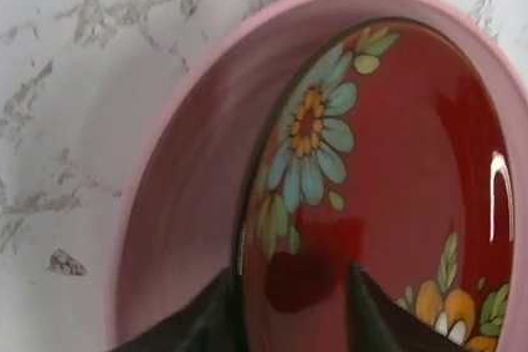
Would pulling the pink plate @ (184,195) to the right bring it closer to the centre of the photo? yes
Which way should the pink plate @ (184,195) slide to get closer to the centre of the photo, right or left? right
